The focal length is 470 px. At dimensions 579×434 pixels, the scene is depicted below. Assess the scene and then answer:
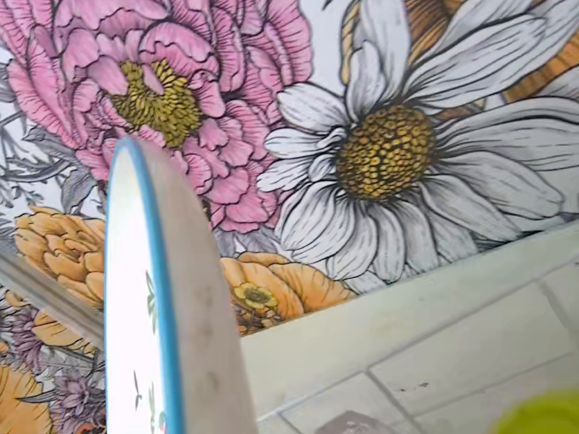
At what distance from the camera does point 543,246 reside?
1.374 feet

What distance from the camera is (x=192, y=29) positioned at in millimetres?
420

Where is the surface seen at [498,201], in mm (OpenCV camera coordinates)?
(185, -8, 447)

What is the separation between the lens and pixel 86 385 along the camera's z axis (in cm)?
79.2

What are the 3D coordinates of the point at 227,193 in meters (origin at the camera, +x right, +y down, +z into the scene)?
(-0.073, -0.020, 0.534)

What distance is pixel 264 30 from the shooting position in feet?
1.322

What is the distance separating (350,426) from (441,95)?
0.824 feet

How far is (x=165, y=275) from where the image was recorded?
0.215 ft

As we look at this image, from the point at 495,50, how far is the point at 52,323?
2.525ft

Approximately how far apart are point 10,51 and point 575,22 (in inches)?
19.44

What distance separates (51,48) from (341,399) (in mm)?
438

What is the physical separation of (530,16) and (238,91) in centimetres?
22.6

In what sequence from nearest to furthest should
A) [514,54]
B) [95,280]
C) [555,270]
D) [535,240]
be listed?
1. [514,54]
2. [555,270]
3. [535,240]
4. [95,280]

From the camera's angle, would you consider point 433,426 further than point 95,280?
No

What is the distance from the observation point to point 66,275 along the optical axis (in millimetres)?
767

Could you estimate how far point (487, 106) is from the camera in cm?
39.5

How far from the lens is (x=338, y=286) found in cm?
58.4

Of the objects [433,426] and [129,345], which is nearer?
[129,345]

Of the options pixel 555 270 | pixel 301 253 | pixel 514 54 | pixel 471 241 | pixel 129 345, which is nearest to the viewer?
pixel 129 345

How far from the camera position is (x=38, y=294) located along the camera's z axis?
781 millimetres

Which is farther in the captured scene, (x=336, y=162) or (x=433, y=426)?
(x=336, y=162)

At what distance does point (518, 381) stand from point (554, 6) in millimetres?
238

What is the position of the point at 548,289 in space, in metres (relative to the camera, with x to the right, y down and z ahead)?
(0.197, 0.056, 0.374)
